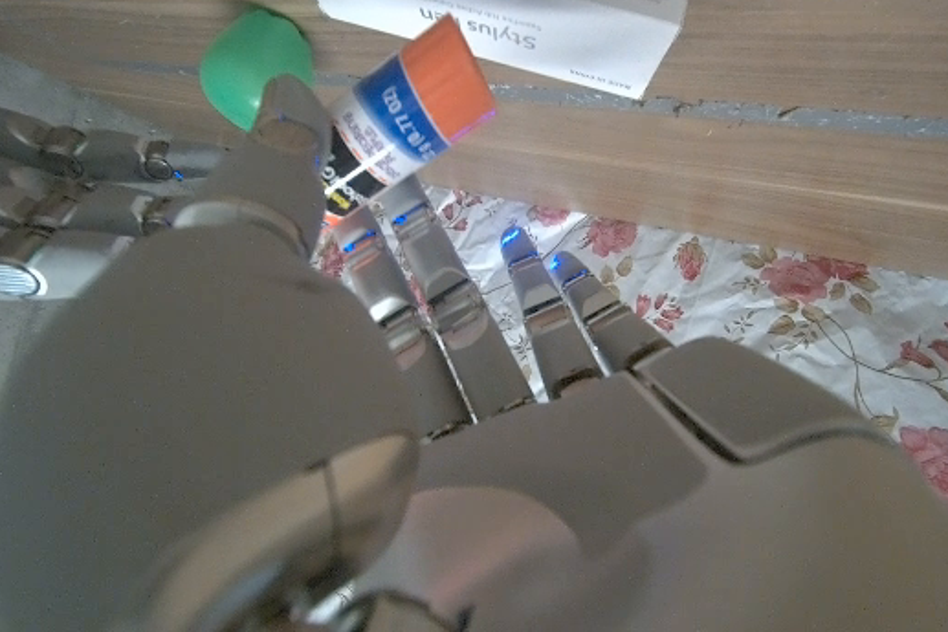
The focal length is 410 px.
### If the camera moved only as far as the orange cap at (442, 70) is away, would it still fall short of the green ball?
Yes

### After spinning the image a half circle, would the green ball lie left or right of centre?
Right

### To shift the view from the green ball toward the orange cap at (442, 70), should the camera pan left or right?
Right

